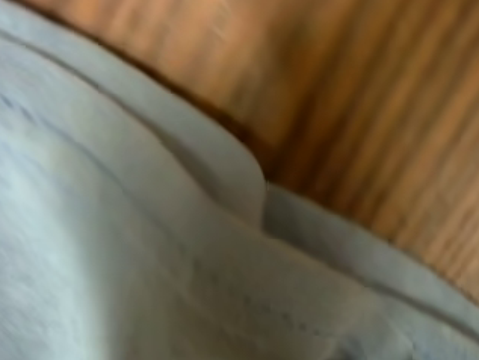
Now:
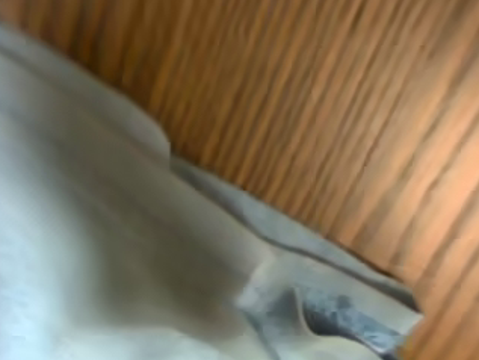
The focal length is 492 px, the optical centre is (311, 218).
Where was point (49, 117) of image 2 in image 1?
[298, 257]
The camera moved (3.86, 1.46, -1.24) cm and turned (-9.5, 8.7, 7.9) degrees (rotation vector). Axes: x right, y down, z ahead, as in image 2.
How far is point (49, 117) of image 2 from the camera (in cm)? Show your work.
Match in image 1: (298, 257)
Lens distortion: small
Without the rotation = (298, 257) rotated by (9.5, -8.7, -7.9) degrees = (222, 182)
Disparity in x = 222 - 49 = 173 px
Pixels from centre = 222 - 311 = -89 px
Depth = (focal length · move right - pixels from centre · move ahead) / disparity = (492 · 3.86 - (-89) · (-1.24)) / 173 = (1899.12 - 110.36) / 173 = 1788.76 / 173 = 10.3 cm
